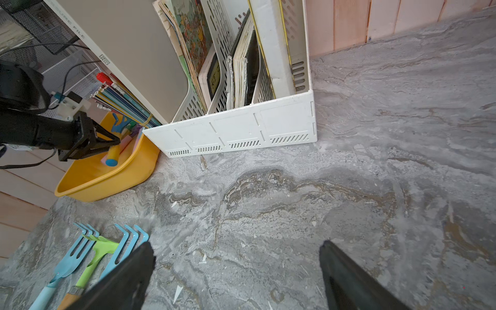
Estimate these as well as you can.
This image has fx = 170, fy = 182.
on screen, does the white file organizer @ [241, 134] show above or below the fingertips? The white file organizer @ [241, 134] appears above the fingertips in the 2D image.
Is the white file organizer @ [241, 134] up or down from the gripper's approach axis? Go down.
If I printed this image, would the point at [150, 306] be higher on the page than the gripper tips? No.
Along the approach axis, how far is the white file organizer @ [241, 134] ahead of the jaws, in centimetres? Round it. The white file organizer @ [241, 134]: 23 centimeters.
